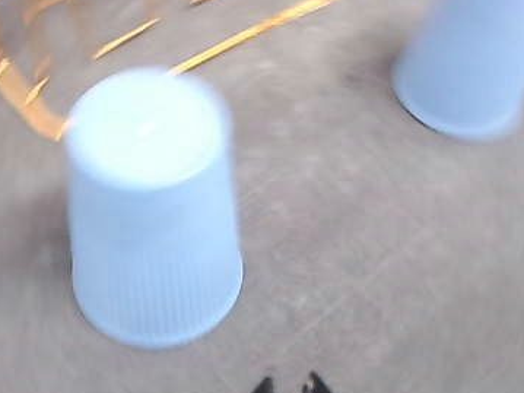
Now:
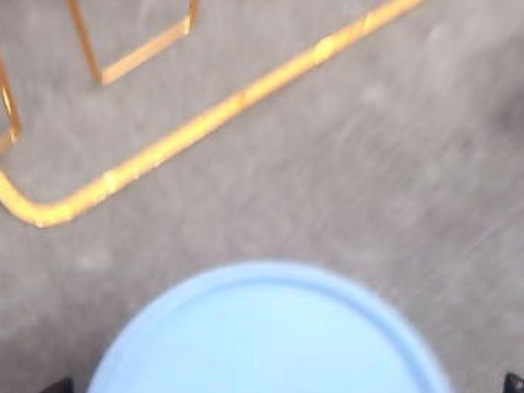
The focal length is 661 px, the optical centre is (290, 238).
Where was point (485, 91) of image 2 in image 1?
[339, 61]
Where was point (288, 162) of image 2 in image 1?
hidden
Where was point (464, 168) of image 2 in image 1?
[321, 105]
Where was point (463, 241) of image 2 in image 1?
[317, 145]
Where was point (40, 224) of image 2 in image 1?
[55, 135]
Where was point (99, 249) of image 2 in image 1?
hidden
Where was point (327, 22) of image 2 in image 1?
[237, 24]
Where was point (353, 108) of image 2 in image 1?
[252, 72]
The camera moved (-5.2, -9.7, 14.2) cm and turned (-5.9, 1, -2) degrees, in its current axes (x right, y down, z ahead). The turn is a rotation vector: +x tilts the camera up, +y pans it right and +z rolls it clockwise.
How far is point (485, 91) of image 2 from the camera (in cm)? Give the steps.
Same point in image 1: (339, 61)
Lens distortion: small
Corrected for the turn = (339, 61) rotated by (5.9, -1, 2) degrees = (336, -12)
Disparity in x = 336 − 485 = -149 px
Pixels from centre = 336 − 290 = 46 px
Depth = (focal length × move right − pixels from centre × move ahead) / disparity = (661 × (-5.2) − 46 × 14.2) / (-149) = (-3437.2 − 653.2) / (-149) = -4090.4 / (-149) = 27.5 cm
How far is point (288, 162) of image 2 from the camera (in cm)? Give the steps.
Same point in image 1: hidden, so can't triangulate
Depth by eye ≈ 24.8 cm
